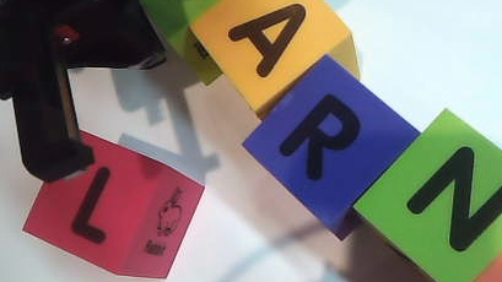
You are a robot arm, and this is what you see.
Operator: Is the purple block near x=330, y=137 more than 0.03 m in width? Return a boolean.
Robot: true
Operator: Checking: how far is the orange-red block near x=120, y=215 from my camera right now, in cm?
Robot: I'd say 23.4 cm.
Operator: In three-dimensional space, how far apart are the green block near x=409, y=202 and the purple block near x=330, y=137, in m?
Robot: 0.039 m
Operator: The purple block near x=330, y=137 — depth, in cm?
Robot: Looks like 21.7 cm.
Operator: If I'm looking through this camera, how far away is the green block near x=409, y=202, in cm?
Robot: Close to 20.5 cm.
